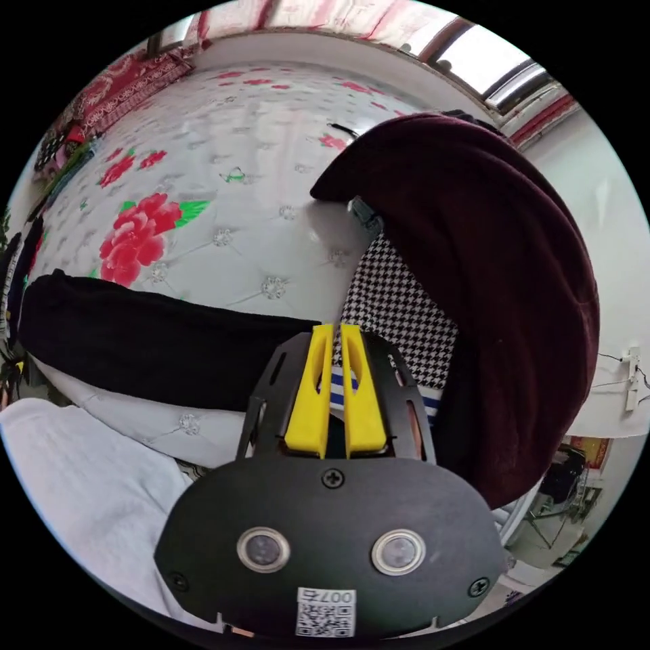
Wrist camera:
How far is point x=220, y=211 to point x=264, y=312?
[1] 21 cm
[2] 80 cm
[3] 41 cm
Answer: 1
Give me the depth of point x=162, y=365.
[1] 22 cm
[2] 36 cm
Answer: 1
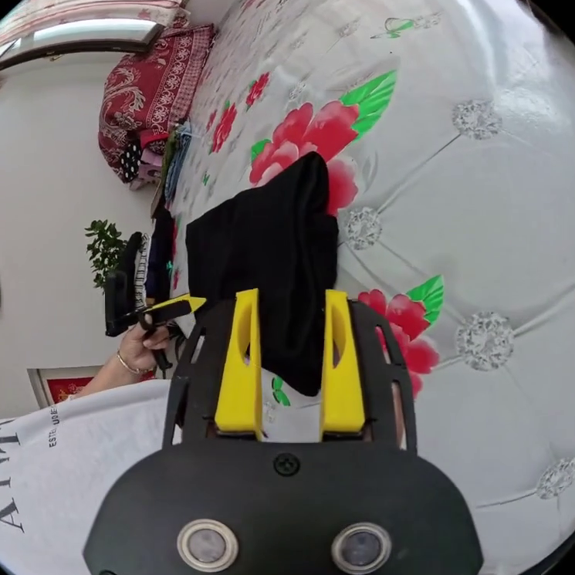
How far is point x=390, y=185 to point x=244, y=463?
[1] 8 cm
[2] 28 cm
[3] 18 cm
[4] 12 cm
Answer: 3
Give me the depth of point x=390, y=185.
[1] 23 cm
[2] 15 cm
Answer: 2
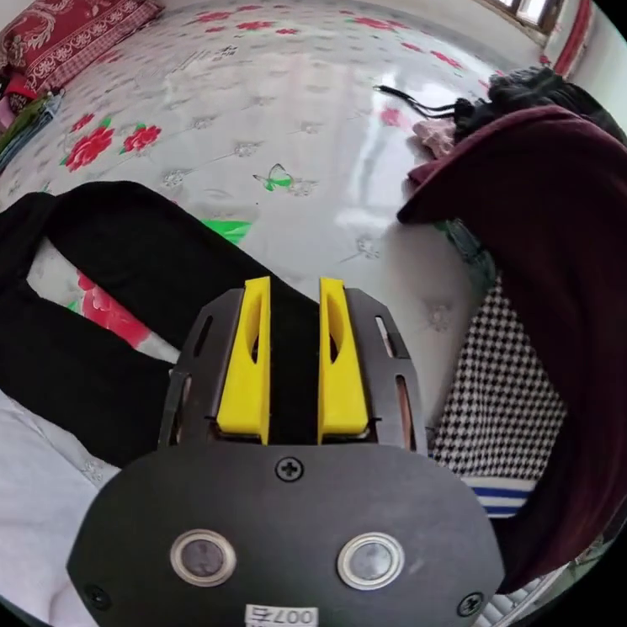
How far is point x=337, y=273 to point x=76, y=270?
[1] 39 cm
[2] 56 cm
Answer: 1
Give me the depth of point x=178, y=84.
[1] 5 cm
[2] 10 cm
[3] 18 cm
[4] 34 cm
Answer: 4
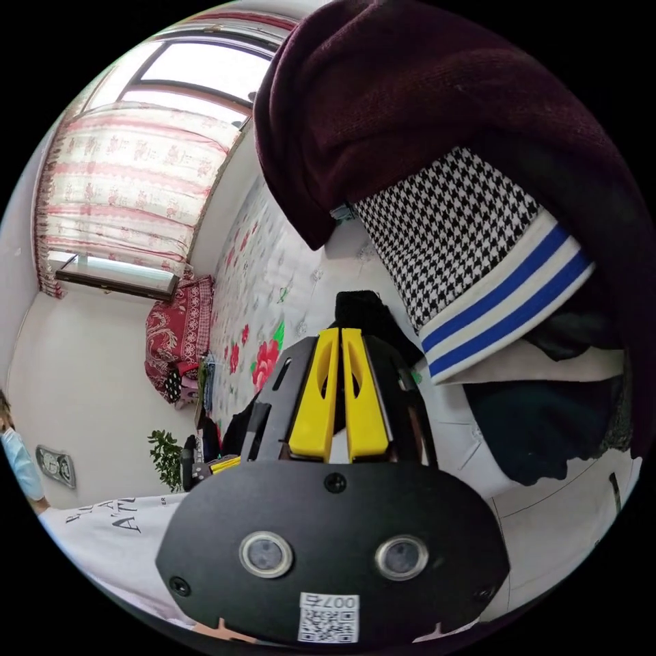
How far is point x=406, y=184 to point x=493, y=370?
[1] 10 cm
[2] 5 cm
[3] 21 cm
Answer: 3
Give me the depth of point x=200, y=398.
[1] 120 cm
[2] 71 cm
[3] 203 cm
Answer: 1
